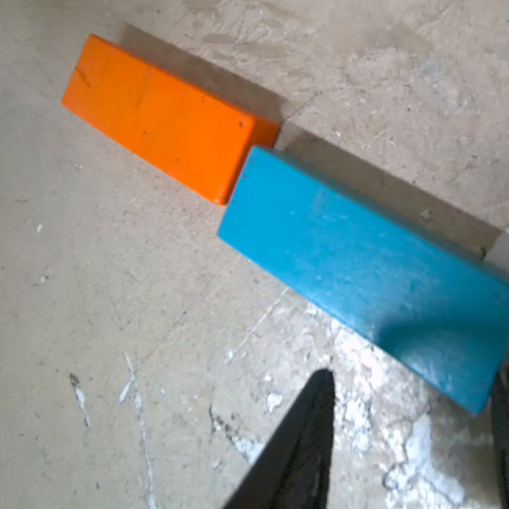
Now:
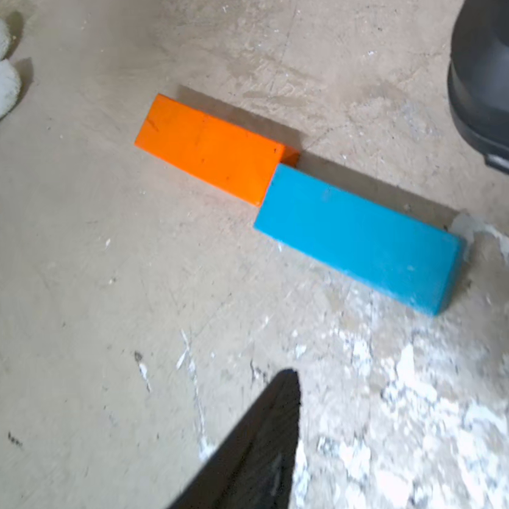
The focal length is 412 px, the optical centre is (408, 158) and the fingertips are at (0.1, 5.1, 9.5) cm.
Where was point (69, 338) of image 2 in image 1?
out of view
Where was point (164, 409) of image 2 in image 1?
[105, 452]
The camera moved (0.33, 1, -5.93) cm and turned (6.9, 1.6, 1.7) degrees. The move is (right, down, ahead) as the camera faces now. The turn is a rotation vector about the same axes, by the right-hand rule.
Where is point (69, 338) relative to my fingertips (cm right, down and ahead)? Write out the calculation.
Match in image 1: out of view, so can't triangulate
Depth by eye ~ 21.8 cm
Right of the camera ~ -18.0 cm
Down from the camera ~ 8.9 cm
Offset = (right, down, depth) - fingertips = (-18.0, 8.9, 21.8) - (0.1, 5.1, 9.5) = (-18.1, 3.8, 12.3) cm
Between the fingers? no
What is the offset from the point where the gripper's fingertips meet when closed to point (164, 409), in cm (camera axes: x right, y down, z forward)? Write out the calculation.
Match in image 1: (105, 452)
Lens distortion: small
Without the rotation = (105, 452) rotated by (-6.9, -1.6, -1.7) degrees = (64, 553)
Disparity in y = 553 - 409 = 144 px
Pixels from centre = 553 - 158 = 395 px
Depth = (focal length * move down - pixels from centre * move ahead) / disparity = (412 * 1 - 395 * (-5.93)) / 144 = (412 - (-2342.35)) / 144 = 2754.35 / 144 = 19.1 cm
Right of the camera ~ -11.4 cm
Down from the camera ~ 10.9 cm
Offset = (right, down, depth) - fingertips = (-11.4, 10.9, 19.1) - (0.1, 5.1, 9.5) = (-11.5, 5.8, 9.6) cm
Between the fingers? no
